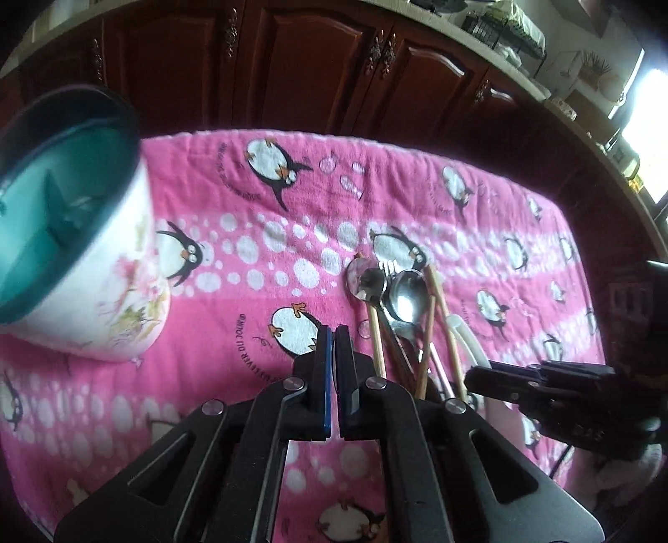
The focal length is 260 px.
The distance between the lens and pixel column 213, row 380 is 14 cm.
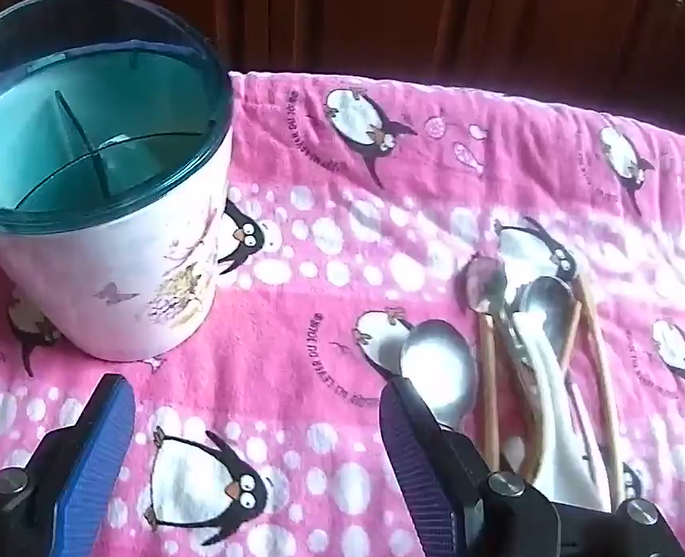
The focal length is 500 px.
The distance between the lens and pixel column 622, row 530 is 7 cm.
